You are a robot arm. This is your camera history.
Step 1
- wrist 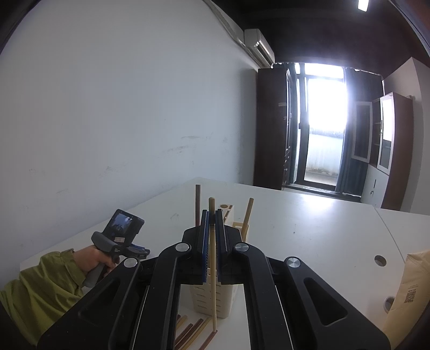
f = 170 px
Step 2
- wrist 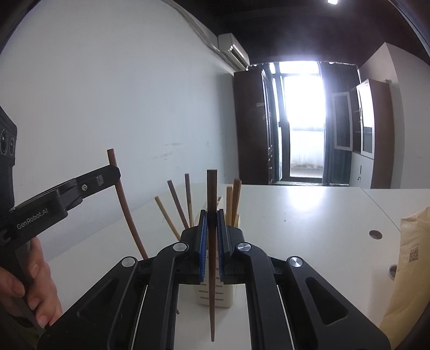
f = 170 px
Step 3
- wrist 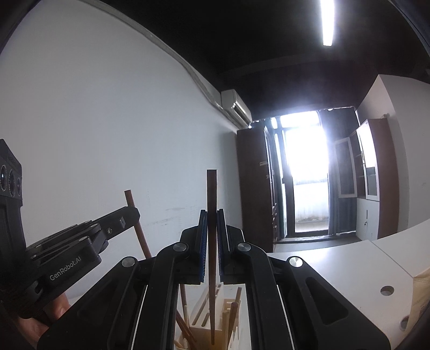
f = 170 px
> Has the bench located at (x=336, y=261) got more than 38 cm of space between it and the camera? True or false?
True.
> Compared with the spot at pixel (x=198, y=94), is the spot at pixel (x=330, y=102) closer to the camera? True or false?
False.
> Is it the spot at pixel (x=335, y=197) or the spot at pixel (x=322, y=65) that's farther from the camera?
The spot at pixel (x=335, y=197).
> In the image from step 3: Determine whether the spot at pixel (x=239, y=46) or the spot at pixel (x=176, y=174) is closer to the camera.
The spot at pixel (x=176, y=174).
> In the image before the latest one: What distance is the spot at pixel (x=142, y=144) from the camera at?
81 cm.
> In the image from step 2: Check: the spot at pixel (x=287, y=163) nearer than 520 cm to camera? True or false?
True.
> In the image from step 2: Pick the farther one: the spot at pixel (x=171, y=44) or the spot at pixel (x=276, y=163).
The spot at pixel (x=276, y=163).
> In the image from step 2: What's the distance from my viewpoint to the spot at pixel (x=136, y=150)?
78 cm.
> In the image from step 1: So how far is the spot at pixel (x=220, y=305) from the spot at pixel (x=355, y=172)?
289 cm.
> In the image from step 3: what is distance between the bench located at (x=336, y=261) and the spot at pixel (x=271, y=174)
171 cm.
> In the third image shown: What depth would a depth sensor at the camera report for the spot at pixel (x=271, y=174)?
213 cm.
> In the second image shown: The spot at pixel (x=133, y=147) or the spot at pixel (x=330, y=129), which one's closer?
The spot at pixel (x=133, y=147).
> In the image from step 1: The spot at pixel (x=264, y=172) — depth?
218 cm.
